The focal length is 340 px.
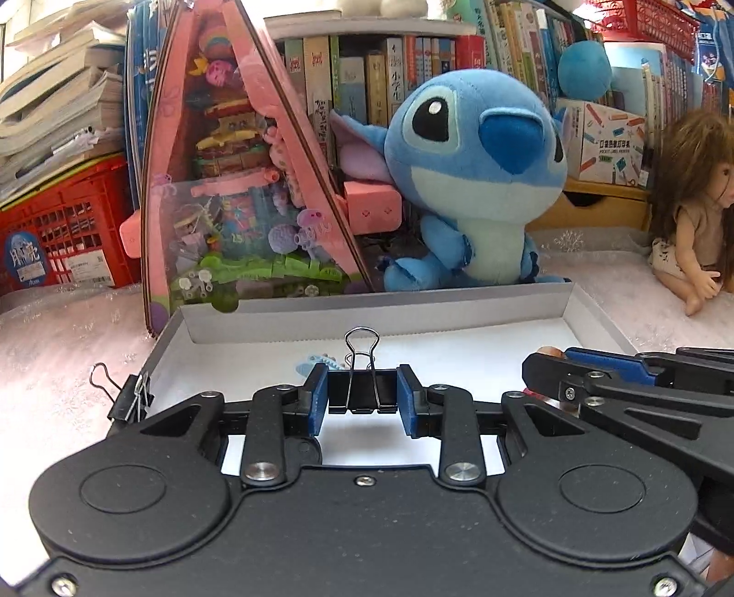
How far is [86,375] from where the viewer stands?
0.19m

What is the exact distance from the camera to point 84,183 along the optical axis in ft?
0.78

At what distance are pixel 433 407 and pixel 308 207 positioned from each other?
0.15m

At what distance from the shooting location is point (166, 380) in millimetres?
184

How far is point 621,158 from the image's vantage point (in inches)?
12.44

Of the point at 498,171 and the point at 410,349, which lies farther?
the point at 410,349

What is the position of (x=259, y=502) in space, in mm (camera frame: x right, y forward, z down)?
(-19, 51, 38)

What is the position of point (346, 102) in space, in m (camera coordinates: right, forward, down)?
(-0.019, 0.315, -0.191)

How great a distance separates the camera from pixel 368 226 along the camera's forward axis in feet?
0.83

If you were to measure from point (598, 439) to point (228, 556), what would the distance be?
79 millimetres

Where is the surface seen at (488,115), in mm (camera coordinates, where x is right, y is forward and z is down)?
(78, 187, -109)

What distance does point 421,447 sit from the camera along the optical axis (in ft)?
0.53

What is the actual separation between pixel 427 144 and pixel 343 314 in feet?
0.41

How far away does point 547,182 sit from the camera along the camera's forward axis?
211 millimetres

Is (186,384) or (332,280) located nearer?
(186,384)

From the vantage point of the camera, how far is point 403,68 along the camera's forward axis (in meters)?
0.29

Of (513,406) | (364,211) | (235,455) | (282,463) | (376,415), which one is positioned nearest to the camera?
(282,463)

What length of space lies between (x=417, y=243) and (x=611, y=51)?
0.48 meters

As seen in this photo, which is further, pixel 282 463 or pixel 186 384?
pixel 186 384

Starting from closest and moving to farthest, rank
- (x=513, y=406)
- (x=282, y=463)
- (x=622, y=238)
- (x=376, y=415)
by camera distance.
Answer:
(x=282, y=463) < (x=513, y=406) < (x=376, y=415) < (x=622, y=238)

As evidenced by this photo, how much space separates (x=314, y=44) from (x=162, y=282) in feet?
0.83

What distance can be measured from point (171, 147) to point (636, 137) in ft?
1.62

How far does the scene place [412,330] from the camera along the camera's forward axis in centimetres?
23.6
